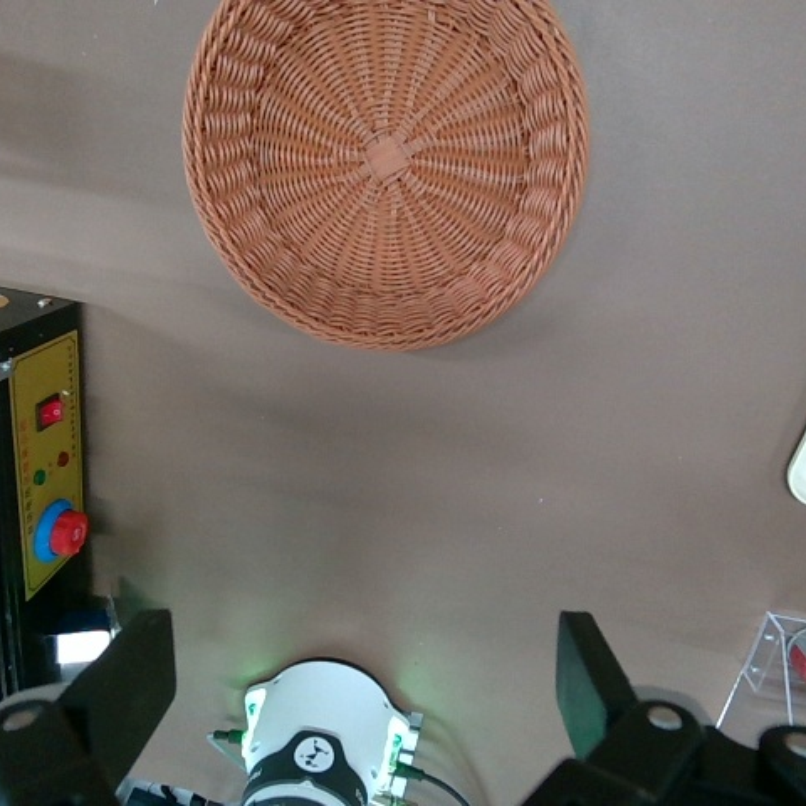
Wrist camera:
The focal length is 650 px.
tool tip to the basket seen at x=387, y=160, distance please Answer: Approximately 43.0 centimetres.
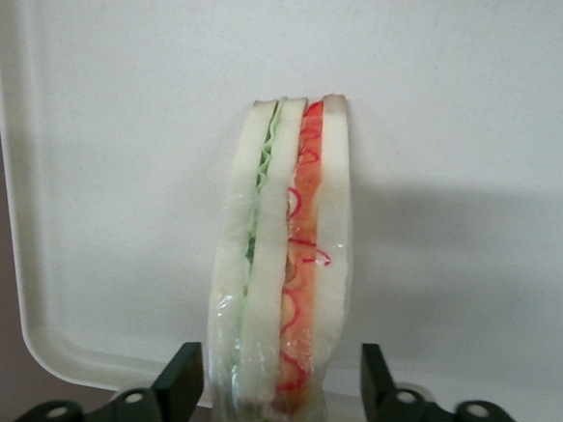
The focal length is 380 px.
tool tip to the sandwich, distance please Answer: Approximately 4.8 centimetres.
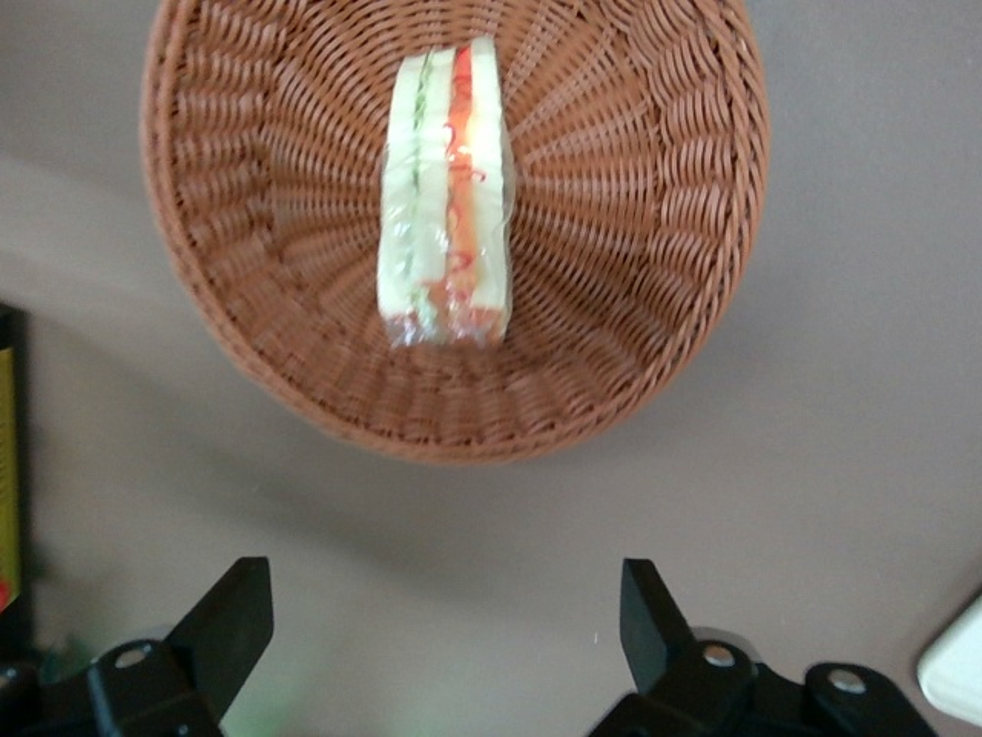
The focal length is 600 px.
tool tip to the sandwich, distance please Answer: Approximately 13.5 centimetres.
